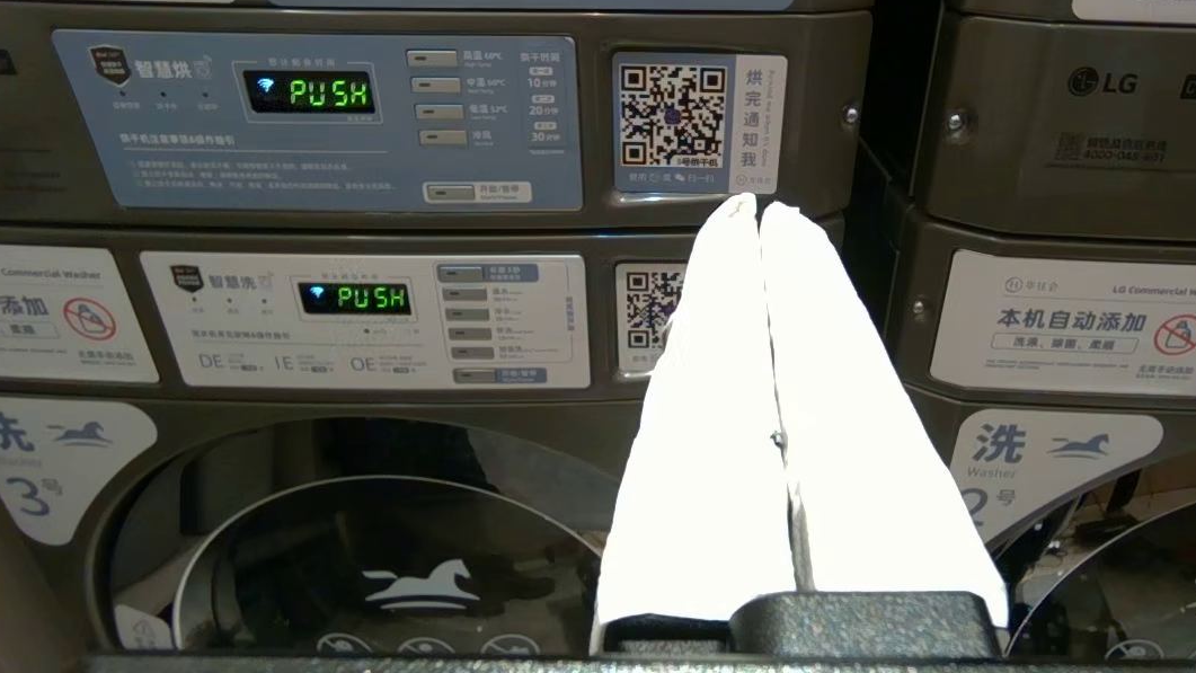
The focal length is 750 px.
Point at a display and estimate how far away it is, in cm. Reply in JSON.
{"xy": [286, 90], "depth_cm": 41.5}
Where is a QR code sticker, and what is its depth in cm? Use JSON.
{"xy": [672, 94], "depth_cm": 43.1}
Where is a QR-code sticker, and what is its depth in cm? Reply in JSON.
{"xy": [647, 282], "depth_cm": 48.9}
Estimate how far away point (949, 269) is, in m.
0.50
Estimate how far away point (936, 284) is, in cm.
51.2
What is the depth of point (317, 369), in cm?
50.8
